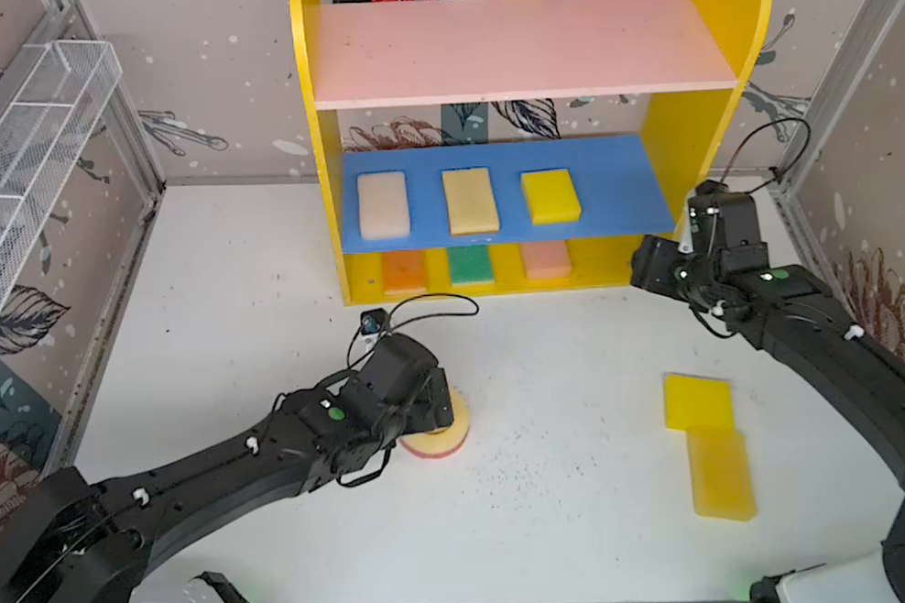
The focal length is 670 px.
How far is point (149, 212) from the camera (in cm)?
123.4
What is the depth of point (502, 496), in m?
0.868
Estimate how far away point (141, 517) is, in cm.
45.2
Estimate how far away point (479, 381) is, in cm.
96.8
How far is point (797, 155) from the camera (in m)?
1.235
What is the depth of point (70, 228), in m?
1.012
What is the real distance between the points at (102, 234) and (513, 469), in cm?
80.5
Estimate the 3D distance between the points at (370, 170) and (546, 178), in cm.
26.5
